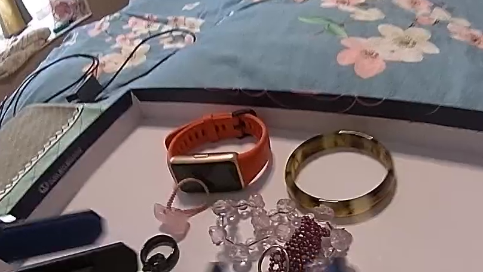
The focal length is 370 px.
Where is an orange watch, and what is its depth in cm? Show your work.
Position in the image: (229, 171)
Edge pixels: (169, 163), (269, 144)
Apparent size = √((269 - 169)² + (163 - 144)²) = 102 px
Physical size ≈ 6.0 cm
Depth = focal length × physical size / apparent size = 370 × 6.0 / 102 = 21.8 cm
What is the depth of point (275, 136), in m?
0.24
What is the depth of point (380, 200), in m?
0.19
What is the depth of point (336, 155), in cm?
22.1
